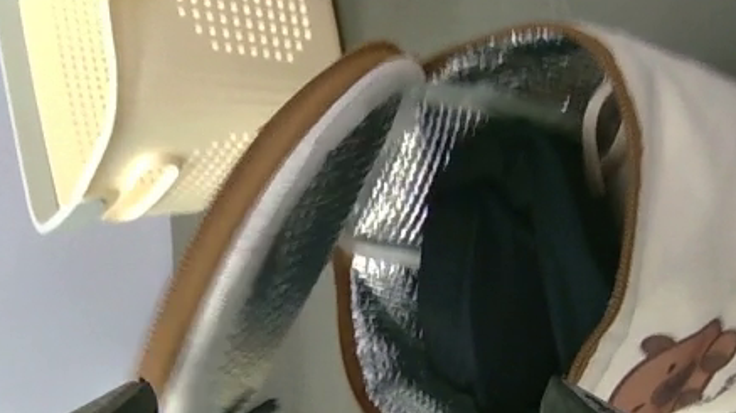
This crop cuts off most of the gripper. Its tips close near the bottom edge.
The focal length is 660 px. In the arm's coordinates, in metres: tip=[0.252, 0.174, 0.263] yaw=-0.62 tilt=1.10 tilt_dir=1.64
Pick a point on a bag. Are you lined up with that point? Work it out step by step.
Bag: pixel (733, 285)
Spot straight below the gripper: (582, 348)
Gap right in the image ≈ 0.017 m
Gap up in the image ≈ 0.017 m
Image right, in the arm's axes = (cos(yaw), sin(yaw)) = (cos(-0.62), sin(-0.62)) = (0.814, -0.581)
Image up, in the arm's axes = (-sin(yaw), cos(yaw)) = (0.581, 0.814)
Move = gap right * image right + gap up * image up = 0.017 * (0.814, -0.581) + 0.017 * (0.581, 0.814) = (0.024, 0.004) m
New position = tip + move = (0.252, 0.174) + (0.024, 0.004) = (0.276, 0.178) m
Distance to move = sqrt(0.024^2 + 0.004^2) = 0.024 m
Lined up (within 0.02 m)? 0.024 >= 0.02, so no
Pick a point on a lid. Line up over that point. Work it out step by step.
Lid: pixel (266, 238)
Spot straight below the gripper: (582, 348)
Gap right in the image ≈ -0.037 m
Gap up in the image ≈ 0.034 m
Image right, in the arm's axes = (cos(yaw), sin(yaw)) = (cos(-0.62), sin(-0.62)) = (0.814, -0.581)
Image up, in the arm's axes = (-sin(yaw), cos(yaw)) = (0.581, 0.814)
Move = gap right * image right + gap up * image up = -0.037 * (0.814, -0.581) + 0.034 * (0.581, 0.814) = (-0.010, 0.049) m
New position = tip + move = (0.252, 0.174) + (-0.010, 0.049) = (0.242, 0.223) m
Distance to move = sqrt((-0.010)^2 + 0.049^2) = 0.050 m
Lined up to begin with (within 0.02 m)? 0.050 >= 0.02, so no
